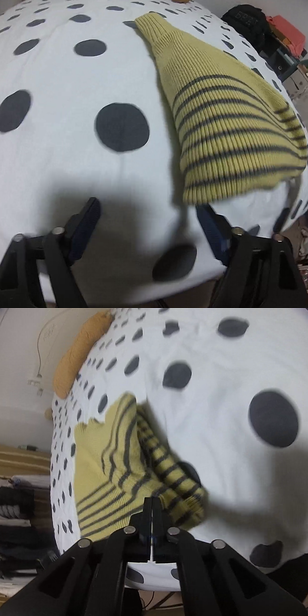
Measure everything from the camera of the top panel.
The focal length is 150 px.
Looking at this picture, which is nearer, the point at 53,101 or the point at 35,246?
the point at 35,246

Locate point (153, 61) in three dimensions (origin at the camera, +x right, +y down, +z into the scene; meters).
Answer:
(0.000, -0.142, 0.205)

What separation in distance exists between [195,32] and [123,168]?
0.47m

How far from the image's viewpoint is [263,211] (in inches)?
6.72

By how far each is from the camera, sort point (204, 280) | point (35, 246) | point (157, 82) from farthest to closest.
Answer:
point (157, 82), point (204, 280), point (35, 246)

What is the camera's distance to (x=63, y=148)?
117mm

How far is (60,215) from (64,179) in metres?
0.03

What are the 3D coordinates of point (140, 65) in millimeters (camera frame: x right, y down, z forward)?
(-18, -127, 192)

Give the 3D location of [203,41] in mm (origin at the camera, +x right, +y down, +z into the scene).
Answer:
(144, -318, 329)

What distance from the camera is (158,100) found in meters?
0.17

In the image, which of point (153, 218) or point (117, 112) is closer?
point (153, 218)

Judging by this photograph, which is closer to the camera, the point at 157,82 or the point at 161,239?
the point at 161,239

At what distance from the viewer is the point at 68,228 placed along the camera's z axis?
6.9cm

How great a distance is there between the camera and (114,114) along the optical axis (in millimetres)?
147

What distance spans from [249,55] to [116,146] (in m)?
0.72

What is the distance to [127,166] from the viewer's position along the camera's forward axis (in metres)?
0.13

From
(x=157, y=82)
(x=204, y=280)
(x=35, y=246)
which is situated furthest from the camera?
(x=157, y=82)

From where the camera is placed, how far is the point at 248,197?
16.7 cm

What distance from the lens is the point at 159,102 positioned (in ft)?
0.57

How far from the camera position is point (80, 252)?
0.220 feet

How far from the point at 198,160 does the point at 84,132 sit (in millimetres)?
101

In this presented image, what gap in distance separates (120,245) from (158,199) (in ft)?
0.17

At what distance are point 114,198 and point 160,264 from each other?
7.4 cm
